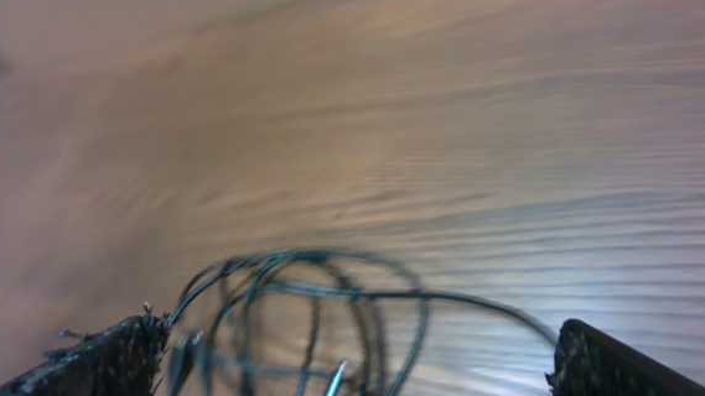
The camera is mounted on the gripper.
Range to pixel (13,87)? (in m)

I'd estimate 0.733 metres.

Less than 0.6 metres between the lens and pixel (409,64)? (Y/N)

Y

